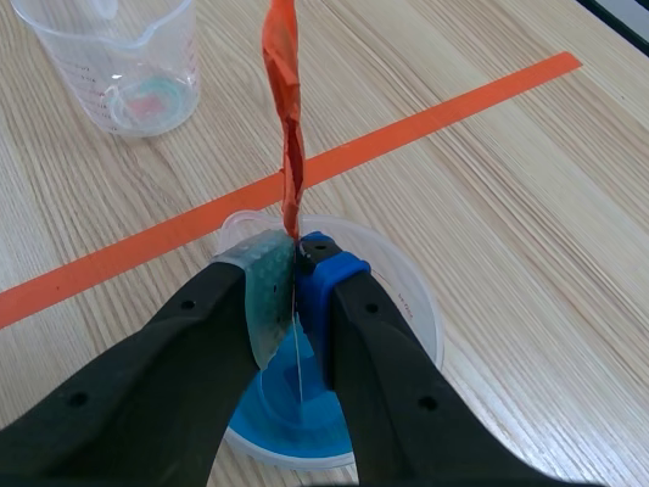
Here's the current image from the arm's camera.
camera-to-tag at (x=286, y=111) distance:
4.3 inches
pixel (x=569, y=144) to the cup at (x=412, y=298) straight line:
7.1 inches
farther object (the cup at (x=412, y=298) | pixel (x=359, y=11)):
pixel (x=359, y=11)
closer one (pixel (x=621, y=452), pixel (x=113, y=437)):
pixel (x=113, y=437)
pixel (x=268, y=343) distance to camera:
4.6 inches
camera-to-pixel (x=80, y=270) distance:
10.8 inches
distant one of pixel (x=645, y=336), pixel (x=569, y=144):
pixel (x=569, y=144)
